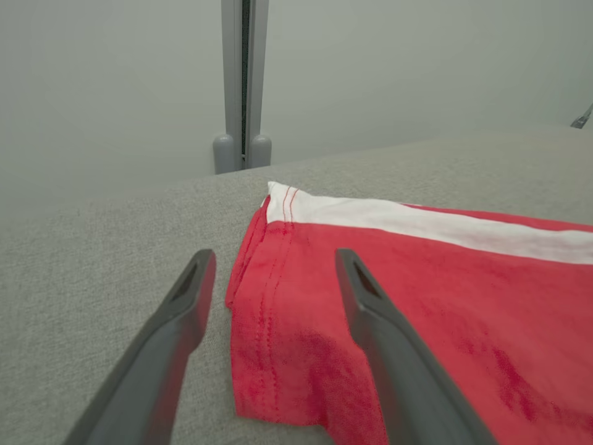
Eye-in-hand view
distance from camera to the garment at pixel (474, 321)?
14.3 centimeters
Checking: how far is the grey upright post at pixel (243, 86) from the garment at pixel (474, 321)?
49.5 centimeters
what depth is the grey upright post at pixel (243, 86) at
51.6 centimeters
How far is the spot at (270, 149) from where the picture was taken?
58.8 centimeters
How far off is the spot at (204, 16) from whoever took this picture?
41.6 centimeters
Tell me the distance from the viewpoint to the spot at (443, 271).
17.6 centimeters
